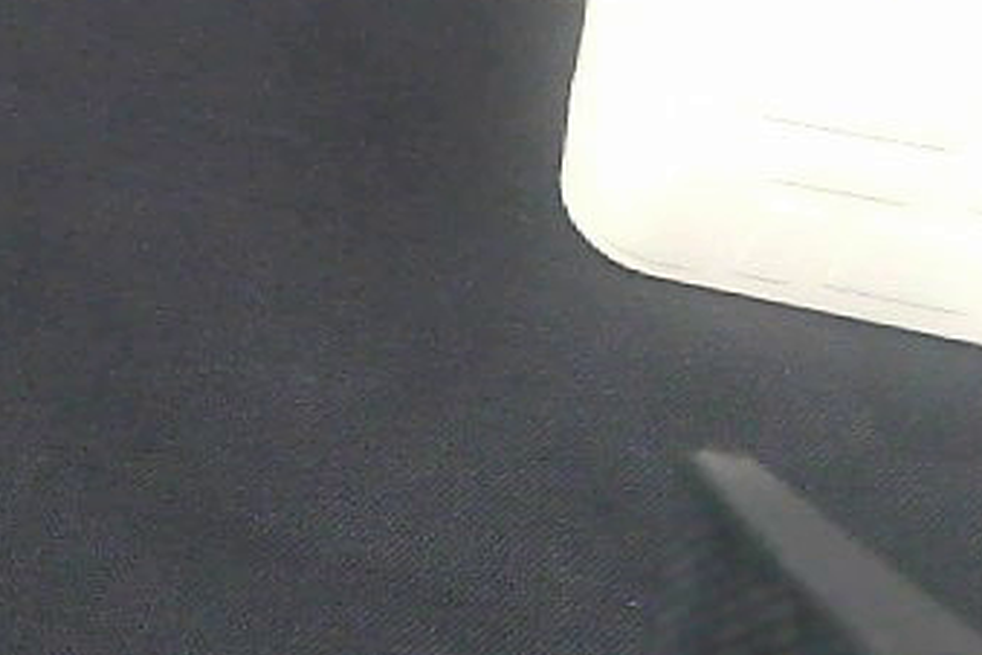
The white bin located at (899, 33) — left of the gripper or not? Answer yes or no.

no

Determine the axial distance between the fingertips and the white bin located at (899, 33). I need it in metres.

~0.223 m

